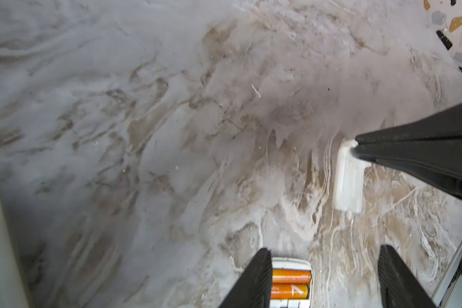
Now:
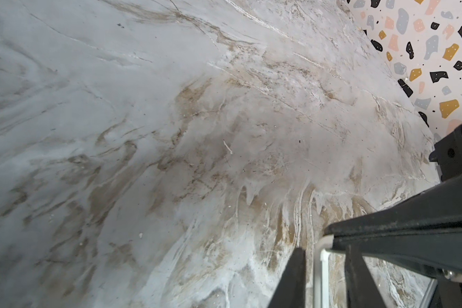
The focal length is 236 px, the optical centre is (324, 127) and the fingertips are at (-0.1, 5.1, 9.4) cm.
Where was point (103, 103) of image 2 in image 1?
[133, 41]
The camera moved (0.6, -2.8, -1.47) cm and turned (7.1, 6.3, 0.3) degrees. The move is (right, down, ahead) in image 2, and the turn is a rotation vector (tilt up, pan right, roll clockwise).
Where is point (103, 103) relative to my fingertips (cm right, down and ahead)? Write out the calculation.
In image 1: (133, 41)
Lens distortion: small, but non-square pixels can throw off triangulation
Estimated depth: about 23.1 cm
Right of the camera: about -21.7 cm
Down from the camera: about -2.2 cm
From the fingertips = (right, down, depth) - fingertips = (-21.7, -2.2, 23.1) - (-0.1, 5.1, 9.4) = (-21.6, -7.3, 13.7) cm
Would closing now pinch that exact spot? no
